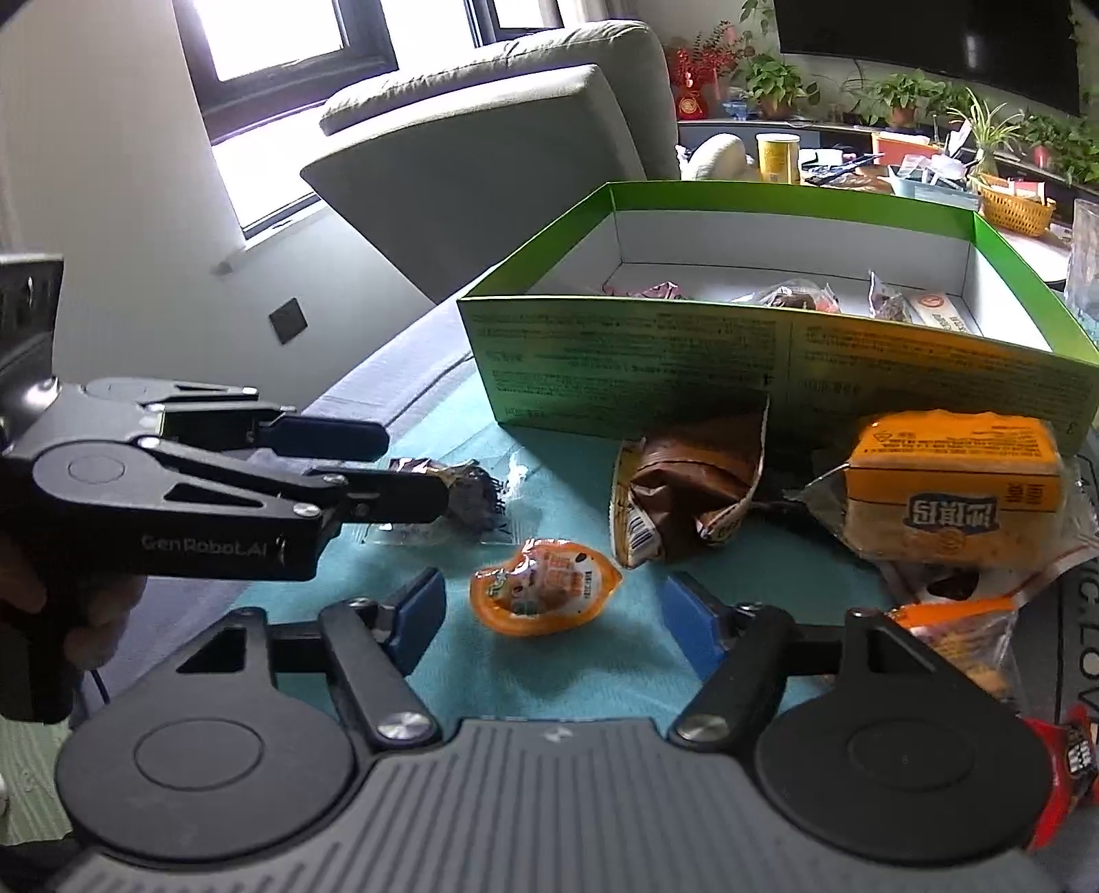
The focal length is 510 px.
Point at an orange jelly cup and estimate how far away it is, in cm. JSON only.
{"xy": [543, 595], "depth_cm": 14.0}
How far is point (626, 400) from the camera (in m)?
0.215
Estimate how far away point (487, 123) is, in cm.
54.5
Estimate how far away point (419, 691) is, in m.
0.156
